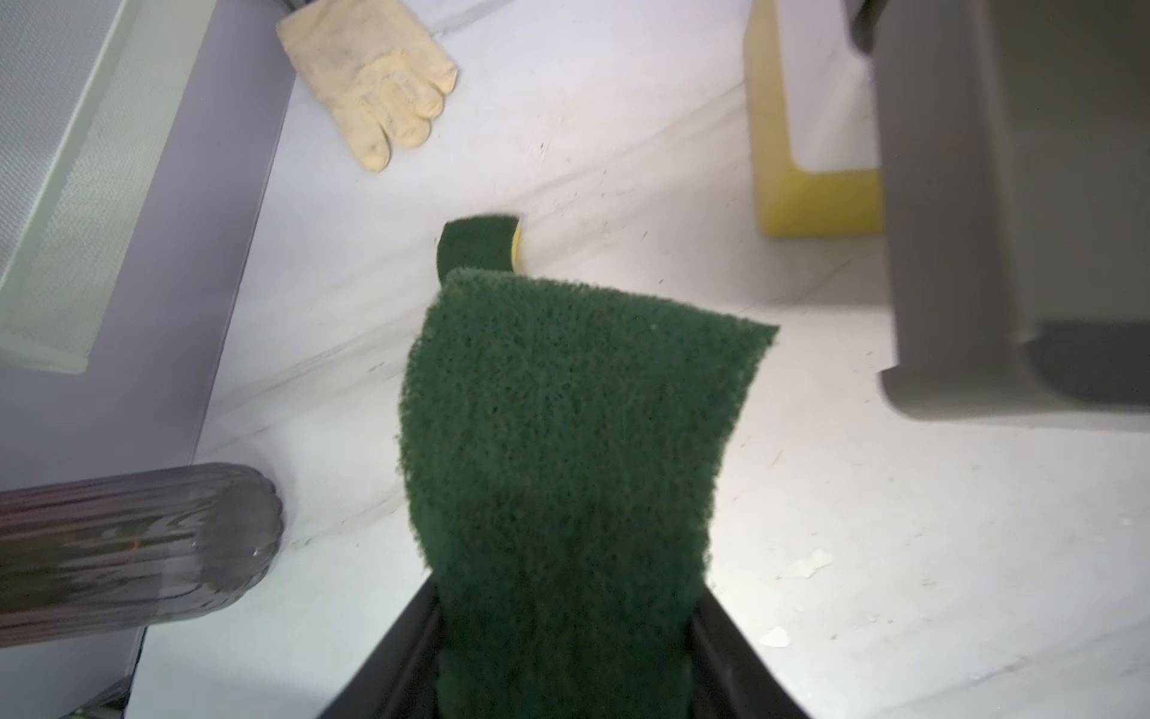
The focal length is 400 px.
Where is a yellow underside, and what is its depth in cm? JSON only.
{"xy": [804, 203], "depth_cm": 27.6}
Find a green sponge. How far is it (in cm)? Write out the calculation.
Location: (572, 400)
Edge pixels: (404, 474), (706, 544)
Size in the image = √((706 − 404)² + (544 − 474)²) = 310 px
Real size ≈ 6.3 cm
Depth = focal length × real size / size in the image = 400 × 6.3 / 310 = 8.1 cm
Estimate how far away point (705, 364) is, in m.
0.080
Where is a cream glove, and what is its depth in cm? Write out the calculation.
Location: (369, 61)
Edge pixels: (322, 102), (426, 30)
Size in the image = √((426 − 322)² + (102 − 30)²) = 126 px
Real size ≈ 13.1 cm
Depth = focal length × real size / size in the image = 400 × 13.1 / 126 = 41.6 cm
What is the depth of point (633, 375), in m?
0.081
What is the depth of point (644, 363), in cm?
8.1
